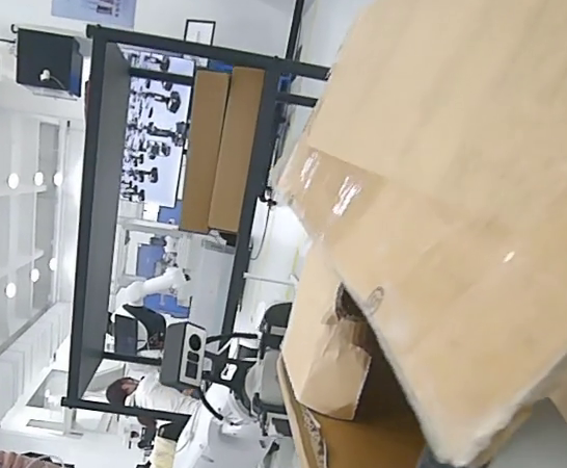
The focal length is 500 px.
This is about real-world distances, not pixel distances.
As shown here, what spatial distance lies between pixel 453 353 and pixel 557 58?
0.071 m

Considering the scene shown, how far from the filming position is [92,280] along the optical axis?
1.073 m

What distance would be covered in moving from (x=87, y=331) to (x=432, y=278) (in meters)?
1.067

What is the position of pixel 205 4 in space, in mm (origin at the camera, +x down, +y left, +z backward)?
(-1758, 632, -4311)

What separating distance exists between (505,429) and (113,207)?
1191 mm

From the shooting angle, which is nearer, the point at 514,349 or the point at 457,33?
the point at 514,349

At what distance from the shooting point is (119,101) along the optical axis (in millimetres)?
1154

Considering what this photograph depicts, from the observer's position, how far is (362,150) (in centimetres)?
21.8

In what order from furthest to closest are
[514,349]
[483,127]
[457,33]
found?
1. [457,33]
2. [483,127]
3. [514,349]

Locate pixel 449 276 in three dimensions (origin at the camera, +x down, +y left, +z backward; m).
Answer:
(0.011, -0.038, -0.124)

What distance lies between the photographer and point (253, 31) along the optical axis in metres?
4.390

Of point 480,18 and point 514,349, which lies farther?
point 480,18

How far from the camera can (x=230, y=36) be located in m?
4.350

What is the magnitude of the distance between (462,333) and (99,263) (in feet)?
3.570

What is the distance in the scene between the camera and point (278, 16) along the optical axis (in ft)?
14.519

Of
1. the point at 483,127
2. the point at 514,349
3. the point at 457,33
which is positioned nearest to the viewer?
the point at 514,349

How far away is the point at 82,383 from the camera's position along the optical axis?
1062 mm

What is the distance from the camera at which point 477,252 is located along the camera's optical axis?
119mm

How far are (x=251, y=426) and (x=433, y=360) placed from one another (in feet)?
1.721

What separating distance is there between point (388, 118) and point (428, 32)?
3.3 centimetres

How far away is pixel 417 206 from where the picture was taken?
15.4cm

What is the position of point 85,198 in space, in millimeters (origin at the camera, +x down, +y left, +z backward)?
(-65, 403, -1020)
